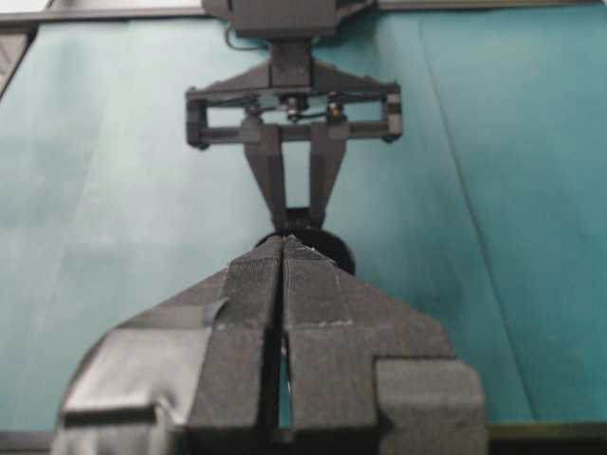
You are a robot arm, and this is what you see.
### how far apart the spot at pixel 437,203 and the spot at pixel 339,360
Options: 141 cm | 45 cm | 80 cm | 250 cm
45 cm

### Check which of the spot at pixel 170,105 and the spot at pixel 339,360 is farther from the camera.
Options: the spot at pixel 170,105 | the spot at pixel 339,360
the spot at pixel 170,105

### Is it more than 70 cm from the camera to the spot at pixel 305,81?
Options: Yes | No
No

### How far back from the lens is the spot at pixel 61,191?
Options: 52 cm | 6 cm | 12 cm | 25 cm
52 cm

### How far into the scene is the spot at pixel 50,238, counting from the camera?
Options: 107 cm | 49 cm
49 cm

